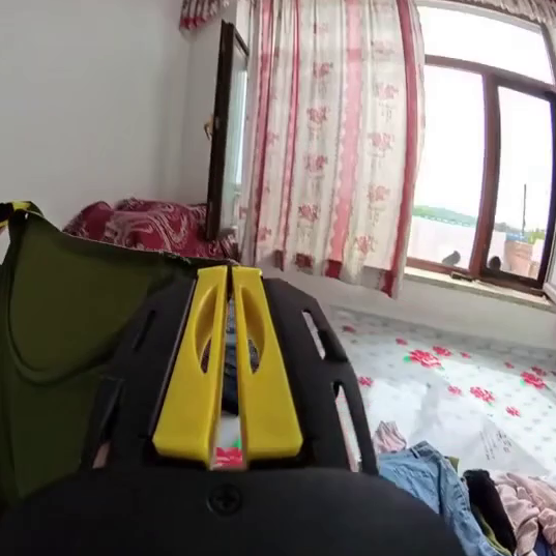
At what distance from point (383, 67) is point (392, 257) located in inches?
51.19

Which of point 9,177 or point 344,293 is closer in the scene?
point 9,177

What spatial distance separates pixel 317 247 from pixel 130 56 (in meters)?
1.96

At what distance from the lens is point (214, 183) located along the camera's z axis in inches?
71.62

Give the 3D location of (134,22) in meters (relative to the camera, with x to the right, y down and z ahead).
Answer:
(-0.930, -1.887, 1.436)

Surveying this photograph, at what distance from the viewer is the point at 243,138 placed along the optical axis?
2.04 meters

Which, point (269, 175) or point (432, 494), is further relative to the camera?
point (269, 175)

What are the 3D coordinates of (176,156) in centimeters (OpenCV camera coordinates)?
(-84.9, -106.3, 228.6)

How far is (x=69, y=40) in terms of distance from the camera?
3.492 ft

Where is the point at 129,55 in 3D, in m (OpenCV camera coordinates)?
(-0.968, -1.613, 1.521)

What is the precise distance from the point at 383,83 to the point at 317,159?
0.72m

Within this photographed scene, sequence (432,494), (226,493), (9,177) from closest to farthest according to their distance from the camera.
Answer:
(226,493) → (432,494) → (9,177)

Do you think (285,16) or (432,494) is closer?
(432,494)

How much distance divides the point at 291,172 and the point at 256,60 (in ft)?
3.07

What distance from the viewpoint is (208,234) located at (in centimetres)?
195.0

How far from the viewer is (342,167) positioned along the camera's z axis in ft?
6.33

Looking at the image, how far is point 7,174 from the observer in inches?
40.22

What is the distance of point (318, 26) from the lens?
166.1 cm

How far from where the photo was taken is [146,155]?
77.44 inches

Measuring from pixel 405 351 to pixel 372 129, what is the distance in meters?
1.43

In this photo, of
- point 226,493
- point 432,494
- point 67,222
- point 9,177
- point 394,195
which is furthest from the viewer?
point 394,195

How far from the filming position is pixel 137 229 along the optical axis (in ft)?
4.66

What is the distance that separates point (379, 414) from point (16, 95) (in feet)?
7.73
